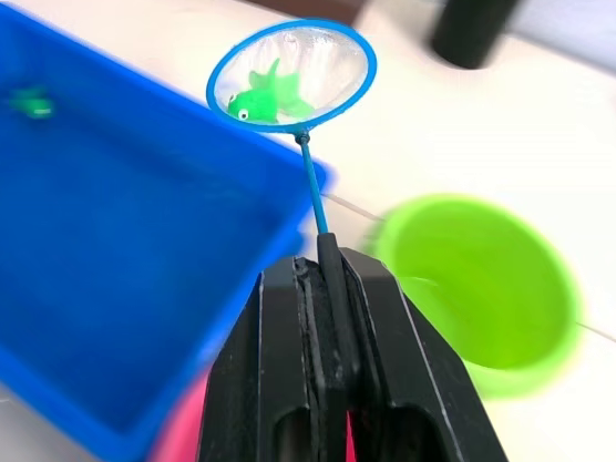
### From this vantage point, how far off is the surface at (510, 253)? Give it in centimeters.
24.9

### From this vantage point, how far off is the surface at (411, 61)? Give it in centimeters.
46.5

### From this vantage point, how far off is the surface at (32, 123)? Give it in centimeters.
31.4

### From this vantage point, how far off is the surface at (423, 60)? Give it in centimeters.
46.8

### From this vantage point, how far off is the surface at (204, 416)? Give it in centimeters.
5.7

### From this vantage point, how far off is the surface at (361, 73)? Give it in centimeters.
18.4

